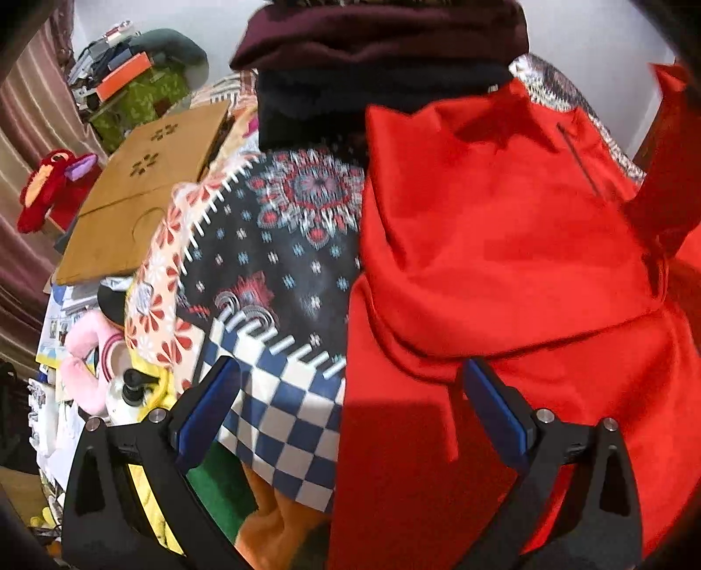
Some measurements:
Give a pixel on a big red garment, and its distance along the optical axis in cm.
x=504, y=246, 15 cm
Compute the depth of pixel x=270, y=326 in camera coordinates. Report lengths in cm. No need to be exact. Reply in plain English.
It's roughly 14 cm from the lens.
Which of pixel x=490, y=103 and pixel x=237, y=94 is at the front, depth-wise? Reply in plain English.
Pretty sure it's pixel x=490, y=103.
